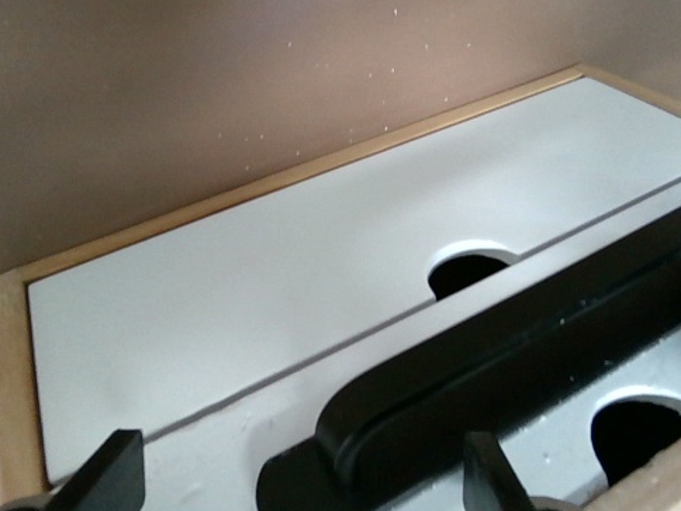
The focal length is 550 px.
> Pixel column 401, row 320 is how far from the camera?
It's about 9 inches away.
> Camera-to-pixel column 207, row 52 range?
Roughly 9 inches from the viewpoint.
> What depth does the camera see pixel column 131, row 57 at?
It's about 8 inches away.
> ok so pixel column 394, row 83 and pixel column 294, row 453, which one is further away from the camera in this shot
pixel column 394, row 83
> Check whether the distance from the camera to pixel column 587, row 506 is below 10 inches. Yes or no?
Yes.
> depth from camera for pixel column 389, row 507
About 7 inches.
